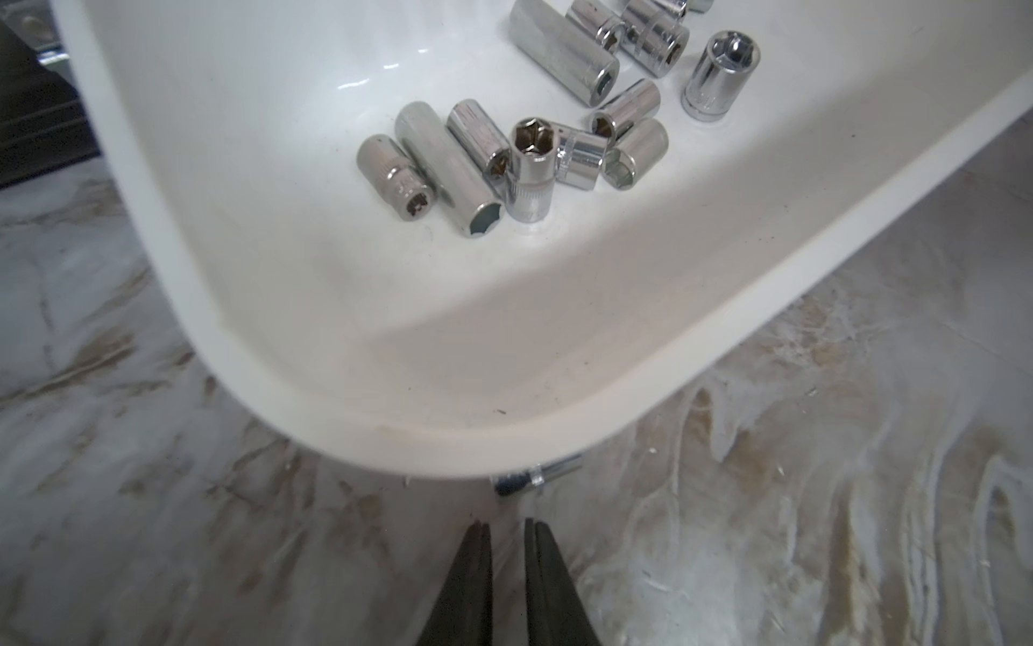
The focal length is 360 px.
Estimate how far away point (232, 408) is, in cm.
11.3
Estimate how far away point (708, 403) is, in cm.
11.7
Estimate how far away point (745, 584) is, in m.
0.104
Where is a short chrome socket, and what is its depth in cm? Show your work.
Location: (389, 169)
Edge pixels: (376, 191), (412, 163)
Apparent span = √((412 - 376)² + (191 - 163)²) = 46 px
Physical span ≈ 1.5 cm
Depth = focal length · physical span / apparent span = 360 · 1.5 / 46 = 11.7 cm
